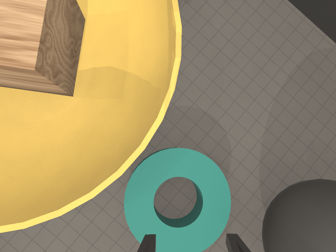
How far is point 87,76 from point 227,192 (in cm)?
12.4

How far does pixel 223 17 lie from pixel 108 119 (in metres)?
0.118

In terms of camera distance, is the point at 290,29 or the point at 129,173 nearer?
the point at 129,173

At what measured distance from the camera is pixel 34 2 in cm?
11.3

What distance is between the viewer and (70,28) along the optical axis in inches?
5.89

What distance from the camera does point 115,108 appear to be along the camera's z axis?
16.4 centimetres

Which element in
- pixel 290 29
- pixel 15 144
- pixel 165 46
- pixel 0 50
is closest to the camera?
pixel 0 50

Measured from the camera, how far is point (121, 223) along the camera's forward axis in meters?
0.173

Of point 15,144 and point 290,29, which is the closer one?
point 15,144

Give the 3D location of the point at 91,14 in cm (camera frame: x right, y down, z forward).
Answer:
(-5.4, -7.9, 17.6)

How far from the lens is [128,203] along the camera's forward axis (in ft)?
0.513

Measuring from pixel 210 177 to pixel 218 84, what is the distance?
0.232 feet

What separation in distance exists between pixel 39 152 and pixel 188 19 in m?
0.142

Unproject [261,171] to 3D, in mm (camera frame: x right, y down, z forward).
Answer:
(70, 34, 186)

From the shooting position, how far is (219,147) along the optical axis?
7.26 inches

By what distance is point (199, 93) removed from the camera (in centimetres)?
18.6

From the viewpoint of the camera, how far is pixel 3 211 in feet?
0.412

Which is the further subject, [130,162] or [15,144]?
[15,144]

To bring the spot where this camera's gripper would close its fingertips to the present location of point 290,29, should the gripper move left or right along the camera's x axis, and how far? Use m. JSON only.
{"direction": "right", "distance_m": 0.088}

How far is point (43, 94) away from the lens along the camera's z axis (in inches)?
6.74

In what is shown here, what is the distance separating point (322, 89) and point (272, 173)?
78 millimetres

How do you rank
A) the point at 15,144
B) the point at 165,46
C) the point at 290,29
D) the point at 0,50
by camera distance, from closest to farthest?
the point at 0,50
the point at 165,46
the point at 15,144
the point at 290,29

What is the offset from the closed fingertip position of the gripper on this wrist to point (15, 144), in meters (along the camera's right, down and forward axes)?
(-0.108, -0.030, 0.069)

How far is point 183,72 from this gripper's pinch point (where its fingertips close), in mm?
124

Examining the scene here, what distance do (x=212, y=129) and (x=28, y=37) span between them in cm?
12.8

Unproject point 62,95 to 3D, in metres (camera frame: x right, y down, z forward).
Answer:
(-0.073, -0.021, 0.172)
